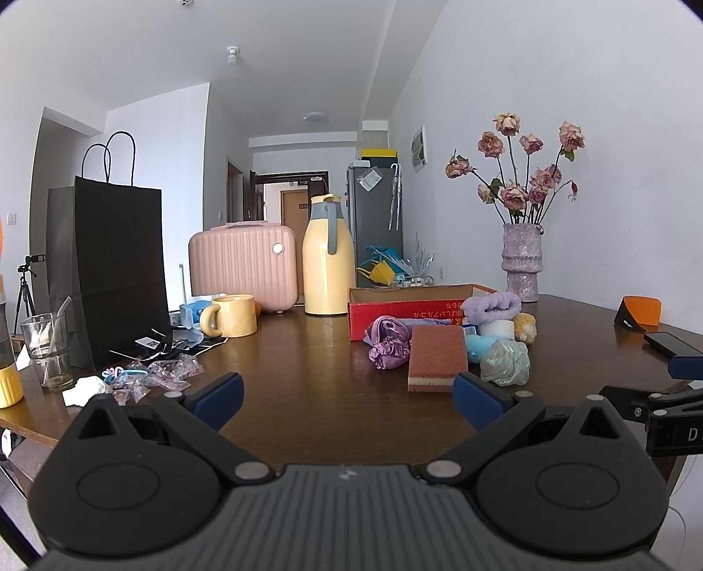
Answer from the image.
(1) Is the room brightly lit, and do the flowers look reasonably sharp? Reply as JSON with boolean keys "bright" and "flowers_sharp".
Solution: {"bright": true, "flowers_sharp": true}
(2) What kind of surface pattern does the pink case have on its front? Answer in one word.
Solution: Ribbed
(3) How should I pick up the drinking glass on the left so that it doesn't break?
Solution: Gently, around its sides, keeping it upright
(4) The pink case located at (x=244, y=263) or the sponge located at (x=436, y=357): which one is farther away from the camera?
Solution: The pink case is deeper.
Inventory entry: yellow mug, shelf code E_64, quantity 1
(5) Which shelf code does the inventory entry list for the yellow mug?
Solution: The shelf code listed for the yellow mug is E_64.
